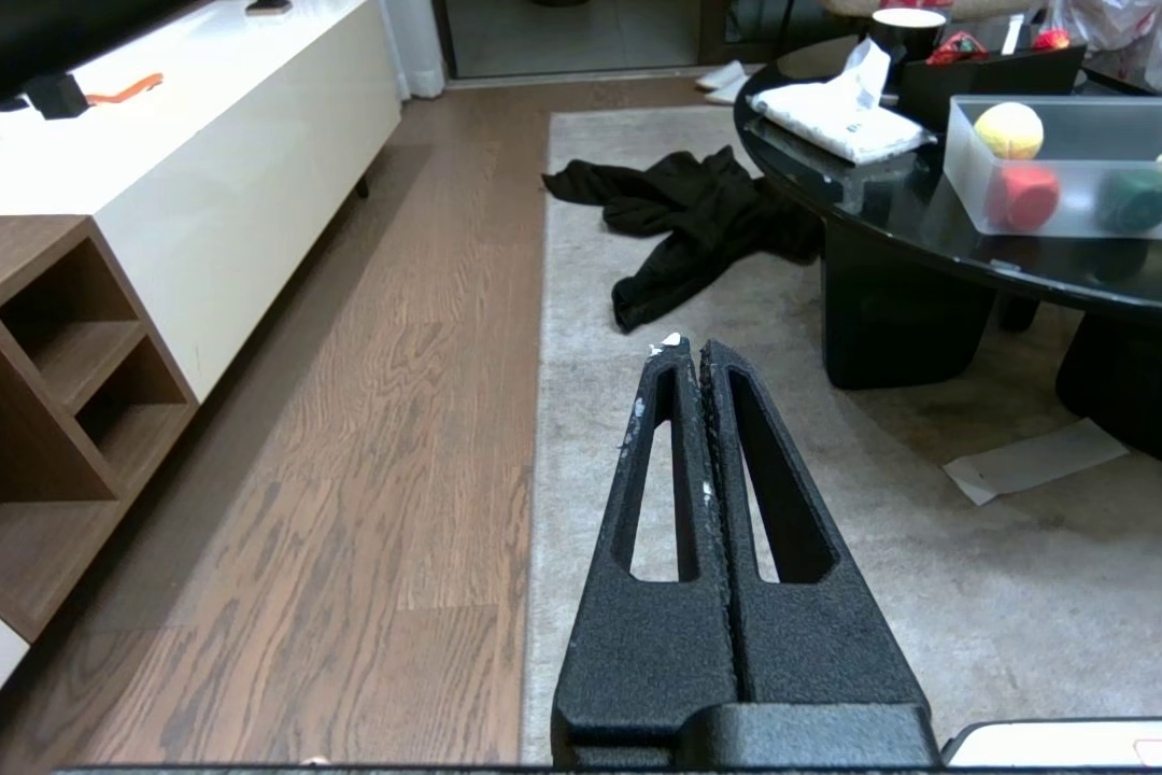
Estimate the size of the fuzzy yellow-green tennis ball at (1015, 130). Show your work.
Real span ≈ 5.9 cm
Edges: (975, 130), (1043, 130)
Apparent span = 1043 - 975 = 68 px
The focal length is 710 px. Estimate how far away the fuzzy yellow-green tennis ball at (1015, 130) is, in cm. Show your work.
Depth = focal length × real span / apparent span = 710 × 5.9 / 68 = 61.6 cm
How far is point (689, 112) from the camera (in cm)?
210.7
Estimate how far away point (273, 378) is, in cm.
121.2
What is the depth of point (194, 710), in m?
0.780
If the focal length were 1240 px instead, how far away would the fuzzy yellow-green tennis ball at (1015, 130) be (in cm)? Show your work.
Depth = focal length × real span / apparent span = 1240 × 5.9 / 68 = 107.6 cm
